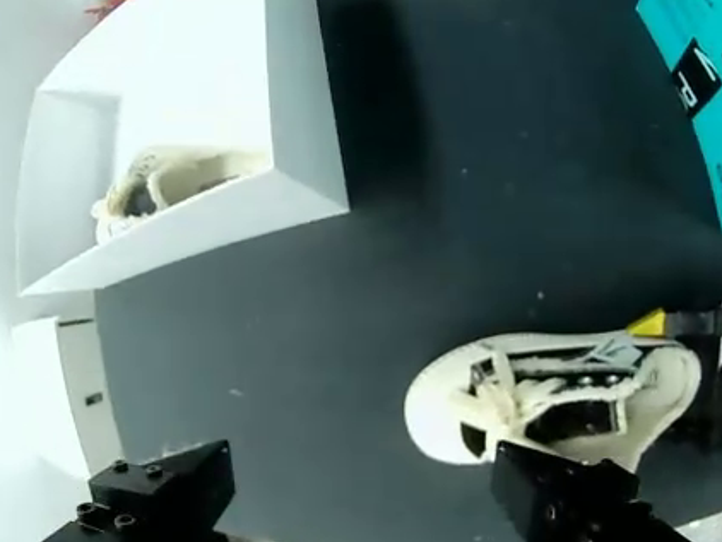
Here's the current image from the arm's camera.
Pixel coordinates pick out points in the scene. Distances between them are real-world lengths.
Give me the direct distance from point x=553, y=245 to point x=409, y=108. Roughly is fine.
Approx. 0.18 m.
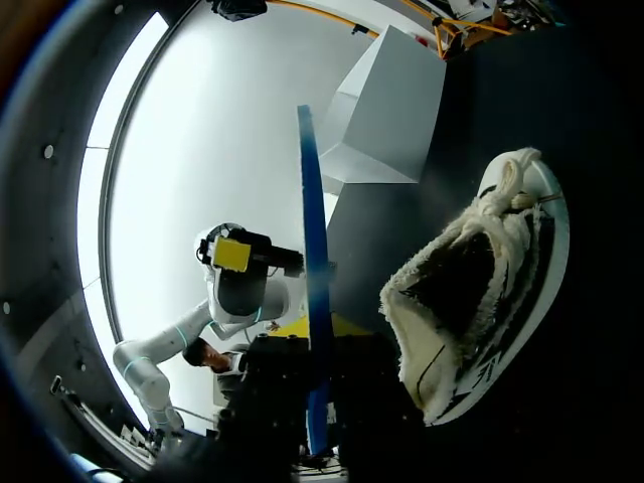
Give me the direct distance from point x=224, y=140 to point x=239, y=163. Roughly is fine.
Approx. 0.22 m.
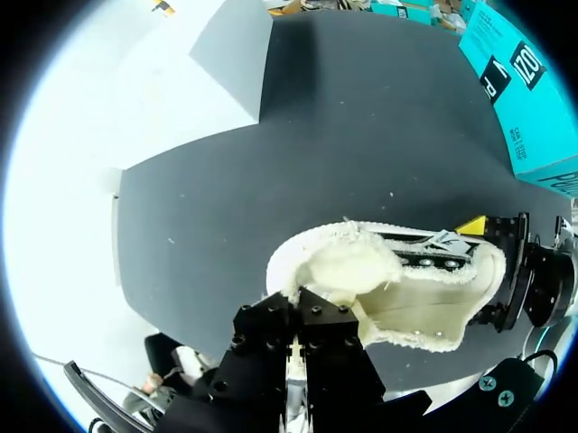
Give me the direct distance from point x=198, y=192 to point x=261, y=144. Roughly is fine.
Approx. 0.11 m.
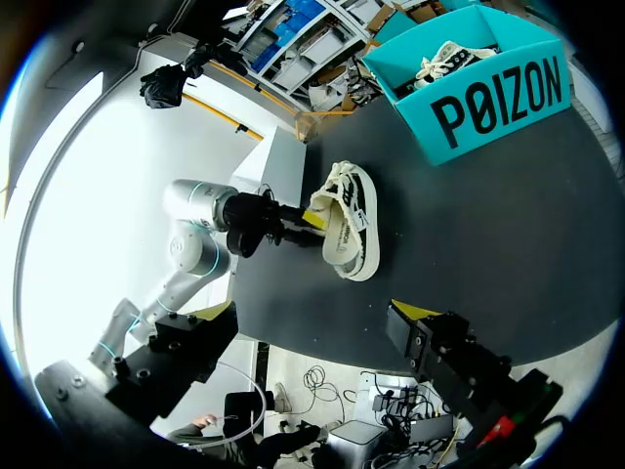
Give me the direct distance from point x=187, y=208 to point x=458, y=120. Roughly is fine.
Approx. 0.51 m.
